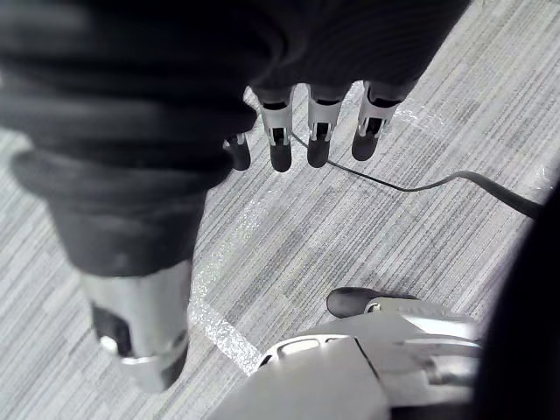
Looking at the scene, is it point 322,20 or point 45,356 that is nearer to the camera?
point 322,20

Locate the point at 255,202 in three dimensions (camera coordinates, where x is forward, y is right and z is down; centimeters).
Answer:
(65.1, -4.5, -4.4)

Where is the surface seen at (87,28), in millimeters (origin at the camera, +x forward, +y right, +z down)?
(41, -29, -30)

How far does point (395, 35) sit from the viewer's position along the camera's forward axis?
2.55 inches

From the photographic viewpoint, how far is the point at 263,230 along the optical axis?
2.079 feet

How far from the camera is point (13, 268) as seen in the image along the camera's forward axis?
74.0cm

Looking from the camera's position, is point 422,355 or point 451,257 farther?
point 451,257

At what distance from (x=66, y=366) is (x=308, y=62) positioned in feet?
2.92

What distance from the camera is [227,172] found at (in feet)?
0.21

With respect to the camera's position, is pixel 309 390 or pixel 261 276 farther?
pixel 261 276

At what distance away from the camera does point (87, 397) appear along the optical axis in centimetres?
63.8

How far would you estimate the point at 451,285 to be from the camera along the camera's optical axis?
0.54 metres

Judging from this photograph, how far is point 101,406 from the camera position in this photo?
2.071 ft

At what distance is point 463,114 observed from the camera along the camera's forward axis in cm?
60.4

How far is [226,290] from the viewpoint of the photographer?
2.033 feet

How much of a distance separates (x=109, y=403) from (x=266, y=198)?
0.62 metres

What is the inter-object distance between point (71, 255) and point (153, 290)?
0.02 meters

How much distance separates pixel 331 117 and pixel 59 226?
145 mm

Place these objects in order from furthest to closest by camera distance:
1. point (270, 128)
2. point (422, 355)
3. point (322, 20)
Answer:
point (270, 128)
point (422, 355)
point (322, 20)

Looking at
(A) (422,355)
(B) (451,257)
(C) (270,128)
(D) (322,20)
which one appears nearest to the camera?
(D) (322,20)

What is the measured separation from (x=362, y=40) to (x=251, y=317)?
1.959 ft

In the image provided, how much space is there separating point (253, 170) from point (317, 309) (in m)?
0.36

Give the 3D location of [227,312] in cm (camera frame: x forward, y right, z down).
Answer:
(61.0, -10.6, 21.3)
